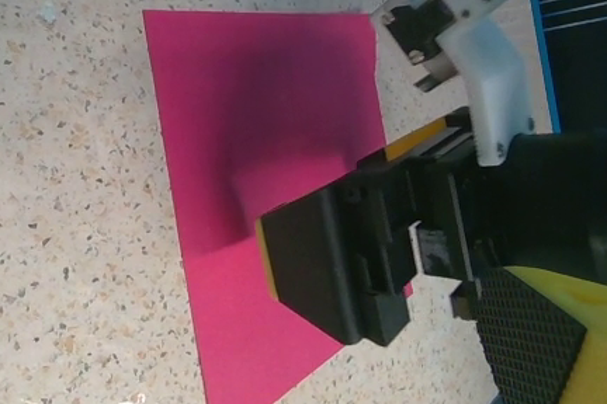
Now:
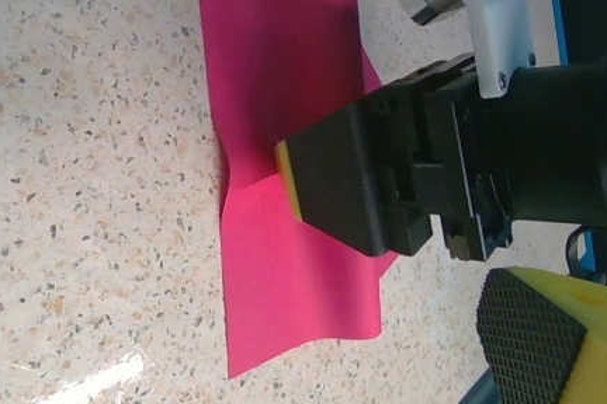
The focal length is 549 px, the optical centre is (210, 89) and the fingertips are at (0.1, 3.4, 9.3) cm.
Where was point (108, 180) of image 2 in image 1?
[117, 225]
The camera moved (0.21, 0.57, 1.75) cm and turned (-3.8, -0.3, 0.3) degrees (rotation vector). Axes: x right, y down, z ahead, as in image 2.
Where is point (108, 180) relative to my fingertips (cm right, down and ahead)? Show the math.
In image 1: (117, 225)
Lens distortion: small
Corrected for the turn = (117, 225) rotated by (3.8, 0.3, -0.3) degrees = (122, 187)
Parallax in x = 122 - 108 = 14 px
Pixels from centre = 122 - 210 = -88 px
Depth = (focal length × move right - pixels from centre × move ahead) / parallax = (549 × 0.21 - (-88) × 1.75) / 14 = (115.29 - (-154)) / 14 = 269.29 / 14 = 19.2 cm
Right of the camera = (x - centre x) × depth / focal length = (108 - 210) × 19.2 / 549 = -3.6 cm
Down from the camera = (y - centre y) × depth / focal length = (180 - 89) × 19.2 / 549 = 3.2 cm
Offset = (right, down, depth) - fingertips = (-3.6, 3.2, 19.2) - (0.1, 3.4, 9.3) = (-3.7, -0.2, 9.9) cm
Between the fingers? no
